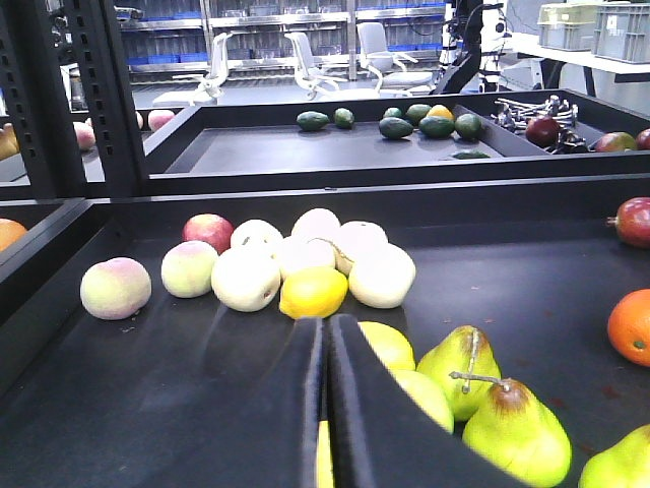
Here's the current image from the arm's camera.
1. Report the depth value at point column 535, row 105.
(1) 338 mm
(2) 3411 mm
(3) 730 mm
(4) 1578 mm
(4)
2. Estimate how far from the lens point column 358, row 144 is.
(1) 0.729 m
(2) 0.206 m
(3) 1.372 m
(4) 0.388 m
(3)
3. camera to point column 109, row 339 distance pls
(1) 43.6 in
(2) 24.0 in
(2)
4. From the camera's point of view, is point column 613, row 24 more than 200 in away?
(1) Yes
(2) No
(2)
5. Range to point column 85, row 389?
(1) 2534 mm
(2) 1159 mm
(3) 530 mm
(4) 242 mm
(3)
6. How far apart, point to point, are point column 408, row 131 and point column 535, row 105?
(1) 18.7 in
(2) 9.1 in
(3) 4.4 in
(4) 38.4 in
(1)
